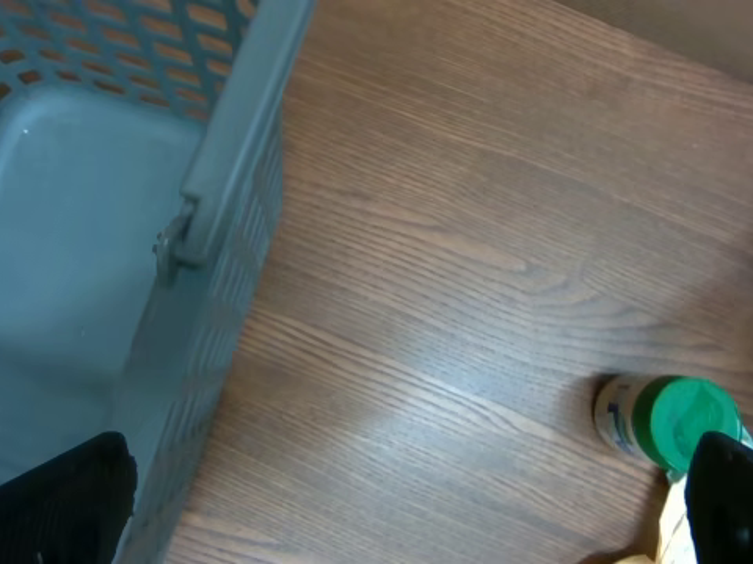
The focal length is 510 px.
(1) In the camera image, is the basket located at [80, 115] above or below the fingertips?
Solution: The basket located at [80, 115] appears above the fingertips in the camera image.
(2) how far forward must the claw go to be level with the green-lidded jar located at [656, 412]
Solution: 15.7 cm more.
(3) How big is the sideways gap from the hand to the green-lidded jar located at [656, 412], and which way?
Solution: Should be 15.6 cm right.
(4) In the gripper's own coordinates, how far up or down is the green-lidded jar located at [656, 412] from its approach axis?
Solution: It's 12.1 cm down in the gripper's frame.
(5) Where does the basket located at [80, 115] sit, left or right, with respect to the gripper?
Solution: Going by the photo, left.
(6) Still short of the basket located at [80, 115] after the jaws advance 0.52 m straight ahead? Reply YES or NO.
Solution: NO
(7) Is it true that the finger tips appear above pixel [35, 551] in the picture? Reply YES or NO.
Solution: YES.
